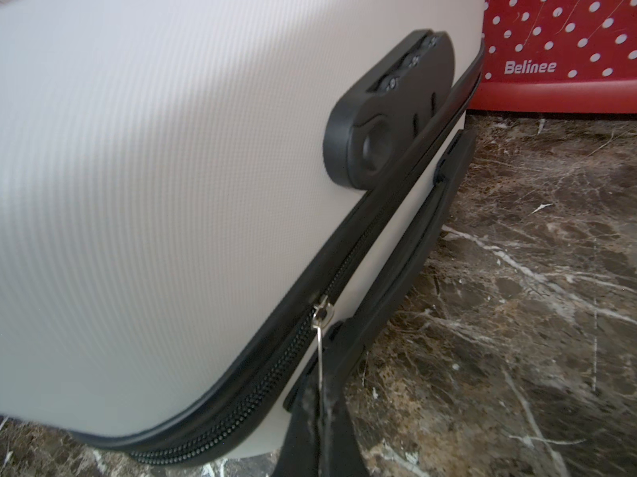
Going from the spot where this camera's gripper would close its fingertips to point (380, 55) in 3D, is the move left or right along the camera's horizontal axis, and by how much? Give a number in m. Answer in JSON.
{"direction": "right", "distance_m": 0.023}

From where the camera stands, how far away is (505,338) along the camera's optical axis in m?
0.180

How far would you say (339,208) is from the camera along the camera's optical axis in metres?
0.101

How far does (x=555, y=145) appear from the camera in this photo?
0.871ft

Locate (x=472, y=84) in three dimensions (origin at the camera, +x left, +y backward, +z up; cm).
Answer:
(-11.5, -19.8, 10.8)

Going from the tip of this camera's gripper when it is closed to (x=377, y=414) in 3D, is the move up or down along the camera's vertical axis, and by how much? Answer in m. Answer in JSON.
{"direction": "down", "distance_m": 0.058}

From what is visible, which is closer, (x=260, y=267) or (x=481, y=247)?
(x=260, y=267)

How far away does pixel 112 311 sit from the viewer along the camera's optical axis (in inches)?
2.32

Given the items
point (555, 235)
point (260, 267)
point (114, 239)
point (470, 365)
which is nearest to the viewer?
point (114, 239)

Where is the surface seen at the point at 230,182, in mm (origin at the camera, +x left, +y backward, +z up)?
(22, -69, 13)

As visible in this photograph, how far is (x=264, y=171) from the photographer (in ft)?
0.244

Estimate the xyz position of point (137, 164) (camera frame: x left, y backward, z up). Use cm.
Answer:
(3.7, -5.5, 1.4)

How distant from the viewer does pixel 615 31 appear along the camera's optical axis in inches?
8.69

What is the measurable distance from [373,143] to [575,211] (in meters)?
0.226

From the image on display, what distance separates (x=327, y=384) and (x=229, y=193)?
66mm

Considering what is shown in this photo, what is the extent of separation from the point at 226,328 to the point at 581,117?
0.390 meters

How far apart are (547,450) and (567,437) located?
0.042 feet

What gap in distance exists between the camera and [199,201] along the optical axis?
0.064 meters

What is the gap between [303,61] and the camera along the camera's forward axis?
0.250 feet

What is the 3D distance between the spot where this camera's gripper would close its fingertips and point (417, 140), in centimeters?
11.3

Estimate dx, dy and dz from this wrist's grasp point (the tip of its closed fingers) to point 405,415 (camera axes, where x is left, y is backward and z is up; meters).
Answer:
(-0.054, -0.075, -0.056)

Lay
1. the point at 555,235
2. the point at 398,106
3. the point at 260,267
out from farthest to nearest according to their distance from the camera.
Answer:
1. the point at 555,235
2. the point at 398,106
3. the point at 260,267

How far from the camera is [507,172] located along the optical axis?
26.4cm

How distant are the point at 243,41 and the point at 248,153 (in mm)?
25

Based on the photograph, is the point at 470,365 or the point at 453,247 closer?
the point at 470,365

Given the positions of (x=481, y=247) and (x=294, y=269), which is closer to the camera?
(x=294, y=269)
